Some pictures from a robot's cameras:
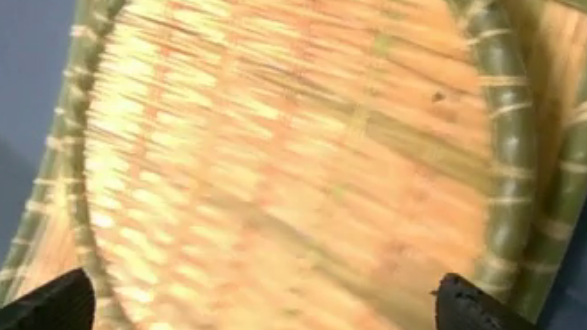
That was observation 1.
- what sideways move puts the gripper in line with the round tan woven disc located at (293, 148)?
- Taken left-right from the claw, the round tan woven disc located at (293, 148) is located 0.6 cm to the right.
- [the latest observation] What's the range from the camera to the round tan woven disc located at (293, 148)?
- The picture puts the round tan woven disc located at (293, 148) at a depth of 23.1 cm.
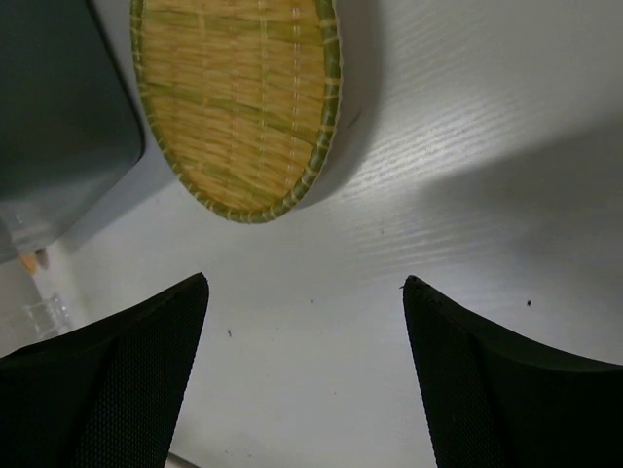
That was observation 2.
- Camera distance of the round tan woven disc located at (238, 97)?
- The estimated depth of the round tan woven disc located at (238, 97) from the camera is 23.1 cm.
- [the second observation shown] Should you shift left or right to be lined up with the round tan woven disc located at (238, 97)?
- Compared with the jaws, the round tan woven disc located at (238, 97) is off to the left.
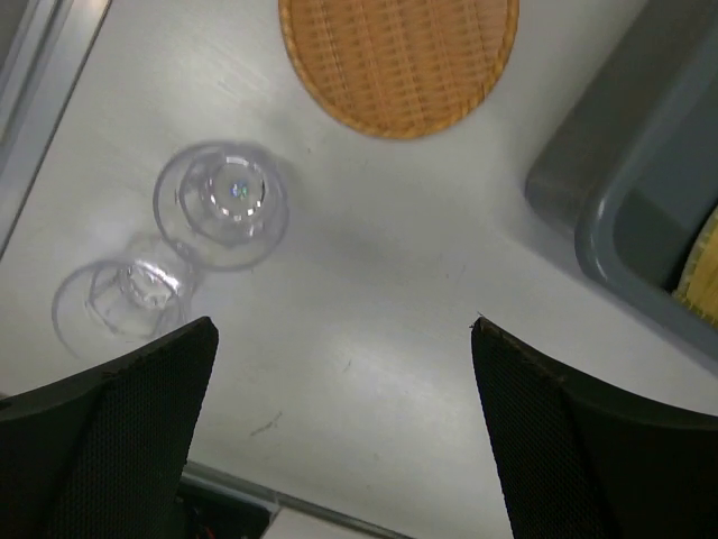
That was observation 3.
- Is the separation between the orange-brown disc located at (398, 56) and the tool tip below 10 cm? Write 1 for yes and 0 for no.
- 0
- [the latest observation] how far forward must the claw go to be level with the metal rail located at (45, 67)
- Depth-wise, along the approach, the metal rail located at (45, 67) lies in front of the fingers by 23.3 cm.
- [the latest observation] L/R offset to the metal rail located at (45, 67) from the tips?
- In the left-right direction, the metal rail located at (45, 67) is displaced from the claw by 22.4 cm to the left.
